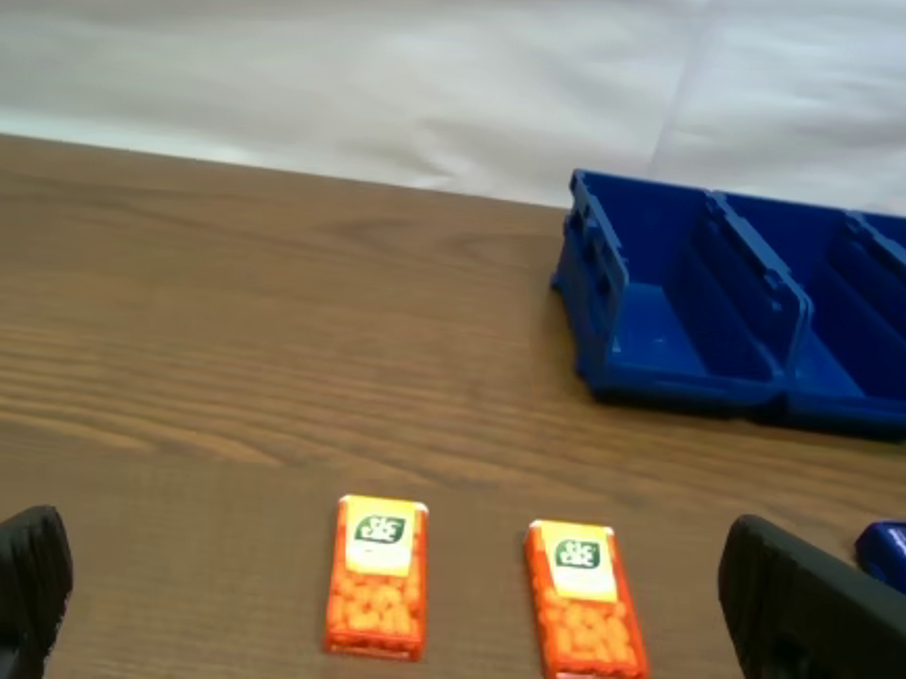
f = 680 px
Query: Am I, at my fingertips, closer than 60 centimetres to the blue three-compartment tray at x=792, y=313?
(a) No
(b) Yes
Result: b
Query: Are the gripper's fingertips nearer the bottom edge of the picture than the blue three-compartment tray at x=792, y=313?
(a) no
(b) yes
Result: b
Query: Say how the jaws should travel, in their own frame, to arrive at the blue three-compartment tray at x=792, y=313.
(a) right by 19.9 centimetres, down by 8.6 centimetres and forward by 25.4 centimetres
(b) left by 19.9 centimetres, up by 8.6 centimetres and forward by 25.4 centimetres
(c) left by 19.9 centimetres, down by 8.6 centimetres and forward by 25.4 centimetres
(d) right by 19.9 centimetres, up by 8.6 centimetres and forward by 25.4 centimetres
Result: a
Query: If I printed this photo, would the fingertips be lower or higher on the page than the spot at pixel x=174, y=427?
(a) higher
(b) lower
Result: b
